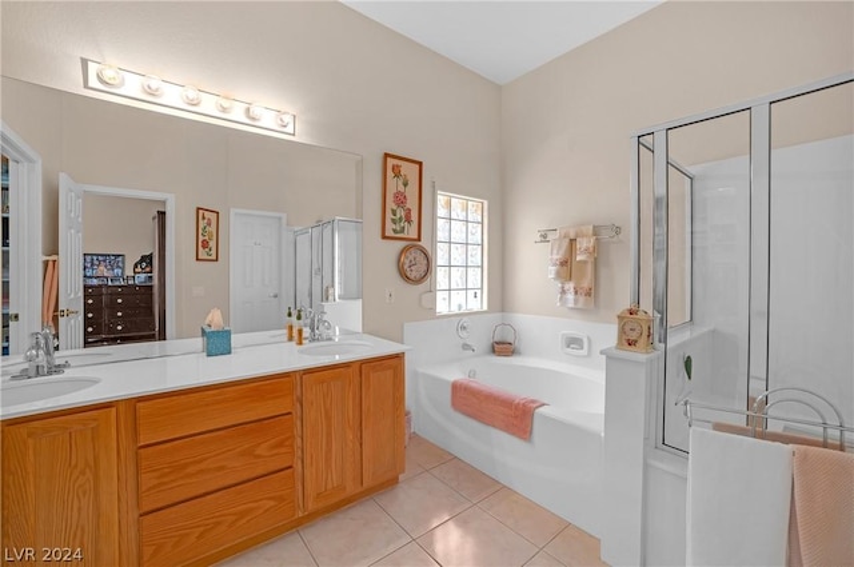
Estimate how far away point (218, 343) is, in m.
1.927
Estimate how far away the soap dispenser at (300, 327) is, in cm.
226.4
